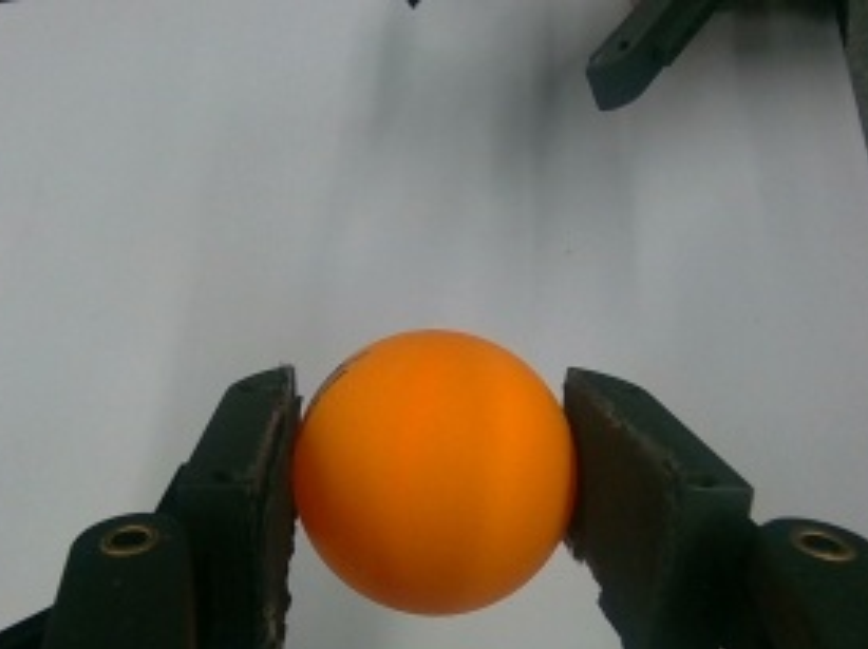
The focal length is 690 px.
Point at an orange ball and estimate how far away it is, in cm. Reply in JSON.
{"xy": [432, 460], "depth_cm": 7.5}
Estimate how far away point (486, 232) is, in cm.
30.8
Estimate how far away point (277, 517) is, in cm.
7.8
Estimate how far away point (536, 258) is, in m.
0.298
